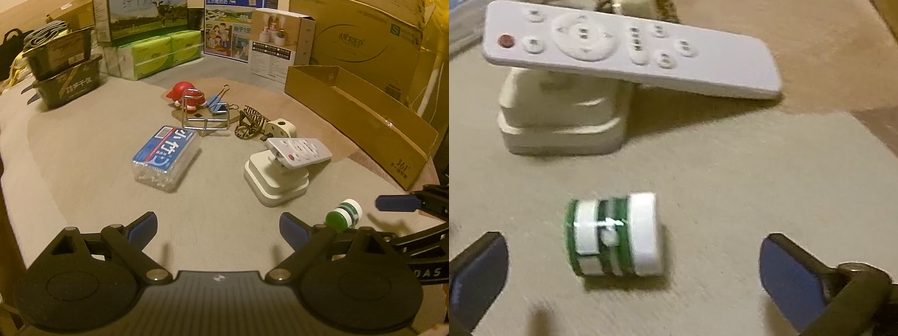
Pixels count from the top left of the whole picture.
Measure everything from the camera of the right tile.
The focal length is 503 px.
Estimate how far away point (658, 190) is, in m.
0.218
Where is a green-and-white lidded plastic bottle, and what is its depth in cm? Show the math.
Position in the image: (615, 237)
Endpoints: (565, 242), (662, 234)
Apparent span = sqrt((662 - 565)**2 + (242 - 234)**2) = 97 px
Actual span ~ 3.5 cm
Depth = focal length * actual span / apparent span = 503 * 3.5 / 97 = 18.1 cm
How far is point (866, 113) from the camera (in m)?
0.235
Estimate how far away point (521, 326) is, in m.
0.178
